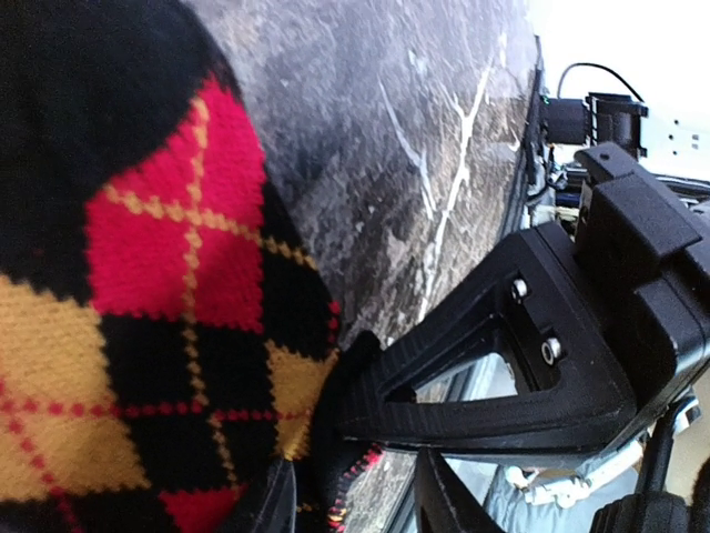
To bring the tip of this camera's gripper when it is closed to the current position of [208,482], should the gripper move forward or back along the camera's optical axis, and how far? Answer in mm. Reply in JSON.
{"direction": "back", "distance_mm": 24}

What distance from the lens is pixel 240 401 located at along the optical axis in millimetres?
75

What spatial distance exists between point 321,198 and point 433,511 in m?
0.083

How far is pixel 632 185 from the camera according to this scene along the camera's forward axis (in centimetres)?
7.5

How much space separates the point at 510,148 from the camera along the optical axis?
312 mm

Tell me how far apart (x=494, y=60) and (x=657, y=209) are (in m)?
0.233

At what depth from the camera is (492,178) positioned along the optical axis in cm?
25.8

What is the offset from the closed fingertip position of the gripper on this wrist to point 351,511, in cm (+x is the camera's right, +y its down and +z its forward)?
(0.0, 5.6, 5.6)

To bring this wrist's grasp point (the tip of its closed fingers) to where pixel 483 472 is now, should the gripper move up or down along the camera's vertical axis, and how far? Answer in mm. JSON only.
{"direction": "down", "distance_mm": 233}

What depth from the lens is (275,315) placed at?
8.2 cm

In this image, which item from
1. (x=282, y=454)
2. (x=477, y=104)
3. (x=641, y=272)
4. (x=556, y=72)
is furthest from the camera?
(x=556, y=72)

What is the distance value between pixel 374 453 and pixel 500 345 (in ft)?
0.181

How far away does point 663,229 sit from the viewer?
64mm

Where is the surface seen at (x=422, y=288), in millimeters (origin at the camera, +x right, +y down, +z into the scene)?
(35, 9, 170)

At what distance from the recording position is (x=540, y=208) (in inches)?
18.24

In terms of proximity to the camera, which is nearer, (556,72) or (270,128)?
(270,128)

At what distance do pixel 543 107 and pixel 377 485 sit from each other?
1.469ft

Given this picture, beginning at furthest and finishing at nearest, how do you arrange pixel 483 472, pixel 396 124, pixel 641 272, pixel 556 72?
pixel 556 72 → pixel 483 472 → pixel 396 124 → pixel 641 272

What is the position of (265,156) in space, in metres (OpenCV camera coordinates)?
(-0.019, -0.026, 0.084)

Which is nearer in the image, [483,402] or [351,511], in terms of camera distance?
[483,402]

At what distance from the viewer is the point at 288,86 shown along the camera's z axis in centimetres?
8.6

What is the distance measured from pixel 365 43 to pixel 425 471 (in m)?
0.124

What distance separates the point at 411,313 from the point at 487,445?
0.083m

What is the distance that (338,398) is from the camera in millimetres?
106

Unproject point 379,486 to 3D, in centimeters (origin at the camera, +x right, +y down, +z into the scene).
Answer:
(1.7, 10.8, 16.8)

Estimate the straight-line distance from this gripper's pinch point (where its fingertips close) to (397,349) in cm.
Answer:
3.7
